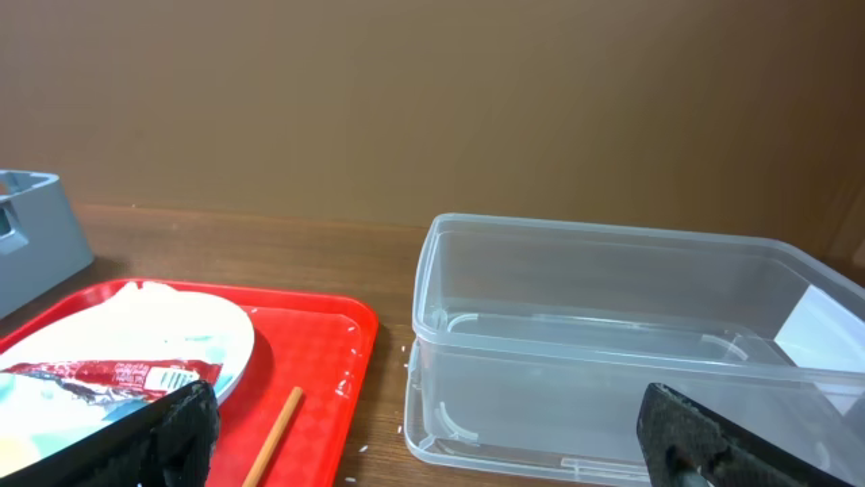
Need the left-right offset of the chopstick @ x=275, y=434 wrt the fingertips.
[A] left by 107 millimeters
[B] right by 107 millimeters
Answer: A
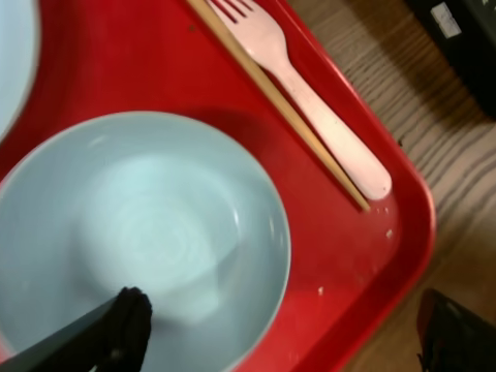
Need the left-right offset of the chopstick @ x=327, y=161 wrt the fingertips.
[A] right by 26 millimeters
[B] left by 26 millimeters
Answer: A
